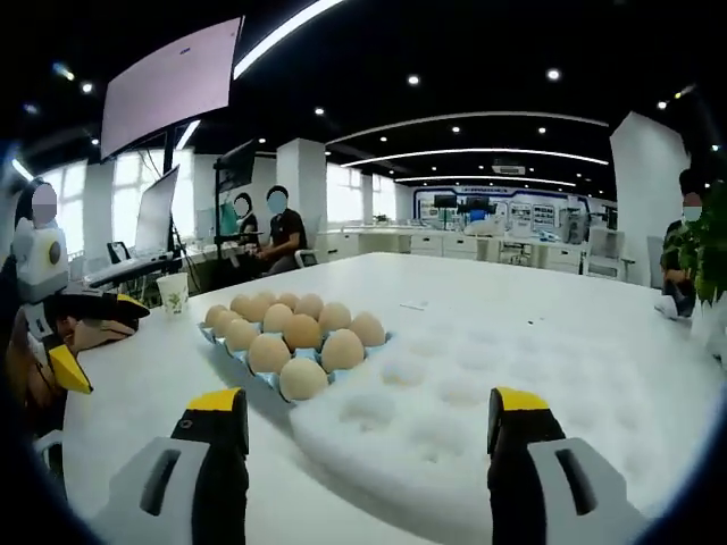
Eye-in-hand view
How much distance separates the camera from the spot at [442, 387]? Measure in feet.
Answer: About 0.6 ft from the camera.
Check which of the spot at [515, 189] and the spot at [193, 124] is farther from the camera.
Answer: I think the spot at [515, 189].
depth from camera for the spot at [383, 195]
Measure in feet.
Answer: I'd say 19.1 ft.
In terms of distance to the camera, which is greater: the spot at [231, 246] or the spot at [535, 186]?
Answer: The spot at [535, 186] is the more distant one.
What's the camera's distance to the spot at [273, 375]? Measure in feet.
Answer: The depth is 0.6 ft.
Estimate, in the real 3D scene, the distance from the spot at [193, 124] to the spot at [273, 375]. Measure in feet.
Answer: Just about 12.9 ft.
what's the real distance the spot at [515, 189] to the spot at [383, 195]
Measure in feet.
Answer: That's roughly 11.9 ft.
How far would I have to move to get from the spot at [442, 387] to the spot at [535, 186] in a straight line? Measure in feet.
Answer: They're about 23.0 ft apart.
